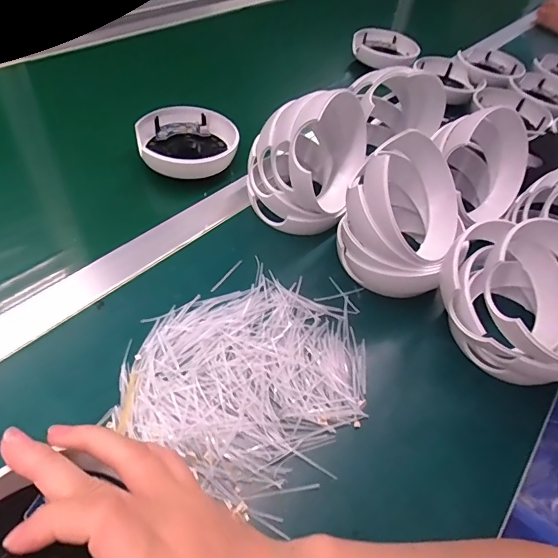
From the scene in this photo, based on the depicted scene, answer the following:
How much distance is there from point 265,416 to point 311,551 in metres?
0.122

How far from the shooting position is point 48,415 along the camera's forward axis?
0.307m

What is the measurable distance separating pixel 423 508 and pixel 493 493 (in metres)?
0.061

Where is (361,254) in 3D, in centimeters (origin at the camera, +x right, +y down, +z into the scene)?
(7.5, -2.2, 38.9)

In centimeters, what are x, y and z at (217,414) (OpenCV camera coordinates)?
(-4.6, 10.0, 31.6)

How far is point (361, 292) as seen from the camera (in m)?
0.424

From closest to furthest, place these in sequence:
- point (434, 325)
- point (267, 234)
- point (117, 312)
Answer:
point (117, 312) → point (434, 325) → point (267, 234)

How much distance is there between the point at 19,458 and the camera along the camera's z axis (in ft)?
0.584

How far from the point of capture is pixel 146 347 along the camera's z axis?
1.133ft

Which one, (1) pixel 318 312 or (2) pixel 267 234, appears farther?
(2) pixel 267 234

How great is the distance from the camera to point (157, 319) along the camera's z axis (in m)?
0.365

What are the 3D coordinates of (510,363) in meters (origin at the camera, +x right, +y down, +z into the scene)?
(0.186, 0.068, 0.343)

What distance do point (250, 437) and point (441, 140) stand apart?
342mm

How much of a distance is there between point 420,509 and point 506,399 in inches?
5.17

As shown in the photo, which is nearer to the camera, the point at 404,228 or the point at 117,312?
the point at 117,312

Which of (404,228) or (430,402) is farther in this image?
(404,228)

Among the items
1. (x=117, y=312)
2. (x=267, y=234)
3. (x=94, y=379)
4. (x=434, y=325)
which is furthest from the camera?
(x=267, y=234)

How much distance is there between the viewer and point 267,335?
36.7 cm

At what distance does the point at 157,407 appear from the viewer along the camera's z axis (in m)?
0.312

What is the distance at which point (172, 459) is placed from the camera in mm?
217

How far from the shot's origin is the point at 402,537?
11.39 inches

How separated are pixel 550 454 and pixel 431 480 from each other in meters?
0.698

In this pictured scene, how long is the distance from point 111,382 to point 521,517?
0.464 meters
